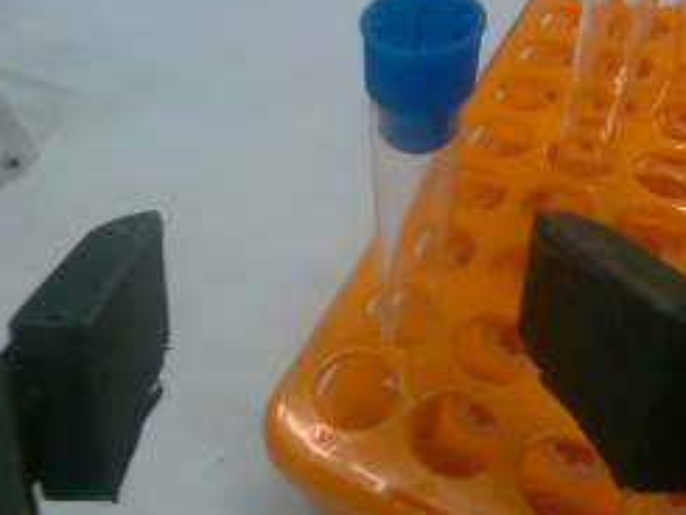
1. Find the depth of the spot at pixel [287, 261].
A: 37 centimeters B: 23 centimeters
B
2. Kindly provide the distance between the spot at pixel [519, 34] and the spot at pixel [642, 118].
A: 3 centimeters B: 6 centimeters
B
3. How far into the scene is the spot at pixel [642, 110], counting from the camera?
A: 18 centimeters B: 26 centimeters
A
